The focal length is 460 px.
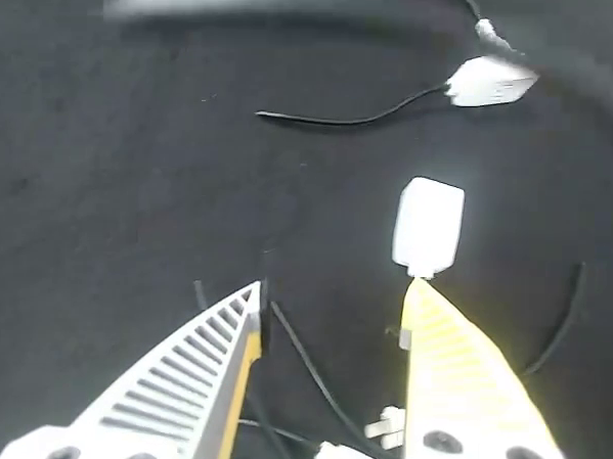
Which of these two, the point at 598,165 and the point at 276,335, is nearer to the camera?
the point at 276,335

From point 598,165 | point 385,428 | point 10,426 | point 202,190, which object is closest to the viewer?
point 10,426

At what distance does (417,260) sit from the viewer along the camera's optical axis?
0.256 meters

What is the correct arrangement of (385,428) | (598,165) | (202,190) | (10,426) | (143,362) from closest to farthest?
(143,362) < (10,426) < (385,428) < (202,190) < (598,165)

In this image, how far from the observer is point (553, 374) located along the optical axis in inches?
10.58

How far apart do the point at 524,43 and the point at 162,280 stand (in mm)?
315

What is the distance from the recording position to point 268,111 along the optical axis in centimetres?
28.8

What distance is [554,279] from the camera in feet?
0.954

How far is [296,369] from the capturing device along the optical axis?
23.9 cm

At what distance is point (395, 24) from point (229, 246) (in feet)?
0.682

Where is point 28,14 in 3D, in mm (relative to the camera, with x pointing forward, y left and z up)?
(277, 170, 132)

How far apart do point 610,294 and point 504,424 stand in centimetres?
26.9

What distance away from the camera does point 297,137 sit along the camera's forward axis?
287mm

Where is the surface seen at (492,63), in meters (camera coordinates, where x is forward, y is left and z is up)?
(0.310, -0.122, 0.109)

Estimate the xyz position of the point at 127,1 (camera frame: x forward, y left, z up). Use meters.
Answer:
(0.295, 0.115, 0.147)

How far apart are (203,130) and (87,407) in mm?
159

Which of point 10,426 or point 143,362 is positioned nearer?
point 143,362

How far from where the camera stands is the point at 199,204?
0.846ft

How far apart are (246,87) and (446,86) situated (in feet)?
0.452

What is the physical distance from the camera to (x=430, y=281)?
27.2 cm

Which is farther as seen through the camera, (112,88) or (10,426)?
(112,88)

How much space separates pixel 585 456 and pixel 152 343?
9.32 inches

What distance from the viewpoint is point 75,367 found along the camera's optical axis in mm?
218
